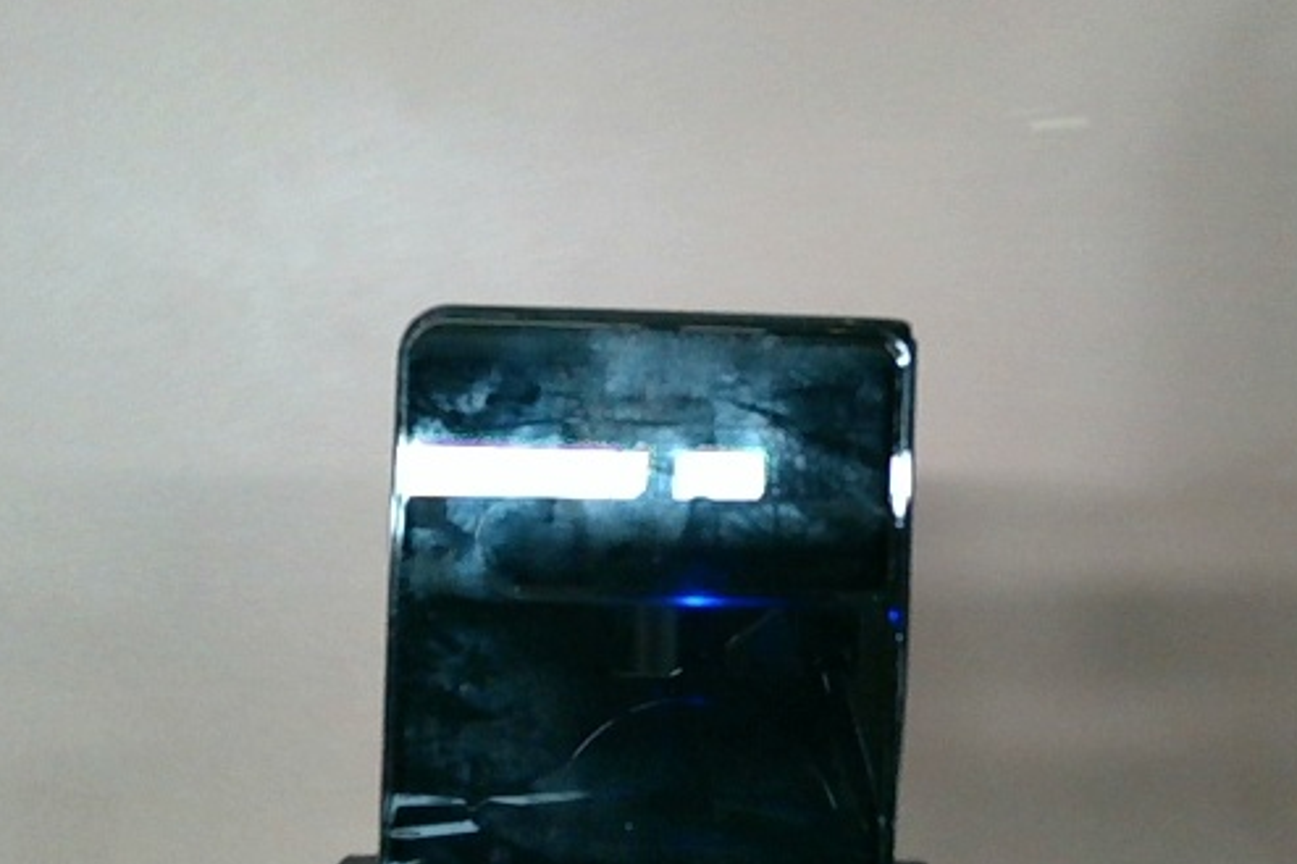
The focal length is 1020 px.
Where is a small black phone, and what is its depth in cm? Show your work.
Location: (641, 739)
Endpoints: (386, 729), (898, 748)
Apparent size = √((898 - 386)² + (748 - 729)²) = 512 px
Real size ≈ 6.9 cm
Depth = focal length × real size / apparent size = 1020 × 6.9 / 512 = 13.7 cm
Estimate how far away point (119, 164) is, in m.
0.292
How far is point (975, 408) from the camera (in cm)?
30.3
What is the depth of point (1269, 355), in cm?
30.2
